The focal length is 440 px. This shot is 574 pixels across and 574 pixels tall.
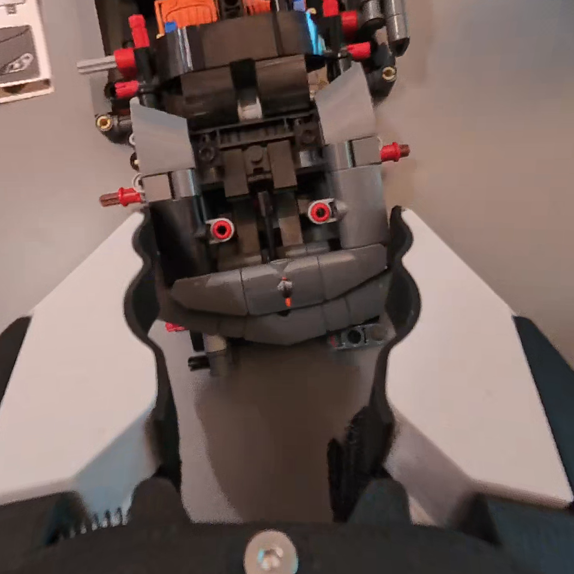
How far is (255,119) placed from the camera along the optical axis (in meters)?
0.14

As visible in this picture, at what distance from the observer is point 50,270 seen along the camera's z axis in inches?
6.81

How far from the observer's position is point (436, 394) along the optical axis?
0.07 meters

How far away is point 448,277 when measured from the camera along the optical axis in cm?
10.1

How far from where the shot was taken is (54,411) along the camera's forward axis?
0.232ft

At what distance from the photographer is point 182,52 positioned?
0.13 meters

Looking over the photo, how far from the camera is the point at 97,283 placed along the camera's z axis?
0.10 m

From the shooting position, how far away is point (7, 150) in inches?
6.87

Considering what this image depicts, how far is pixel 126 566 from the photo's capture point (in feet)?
0.17
